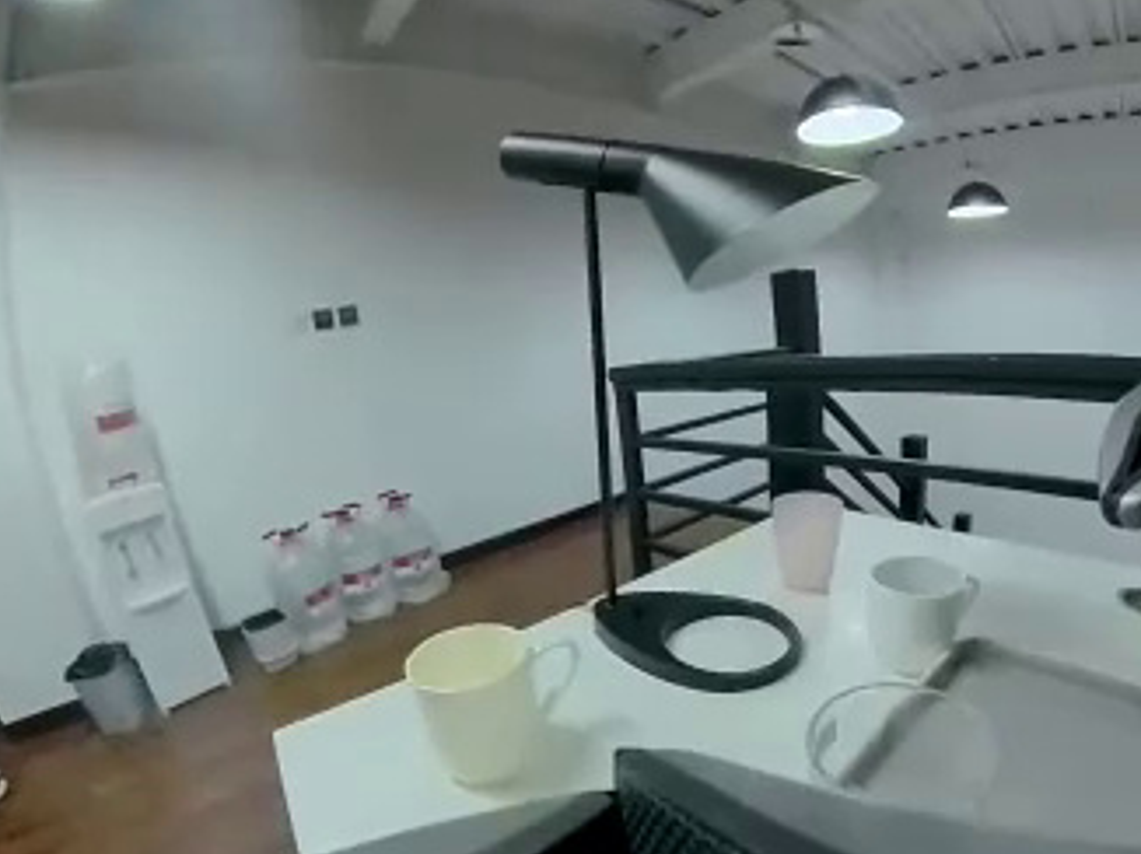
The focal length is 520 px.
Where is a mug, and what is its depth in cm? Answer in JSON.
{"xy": [477, 701], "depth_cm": 32.4}
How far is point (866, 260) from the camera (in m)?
4.18
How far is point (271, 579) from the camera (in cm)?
201.6
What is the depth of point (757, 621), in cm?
51.6
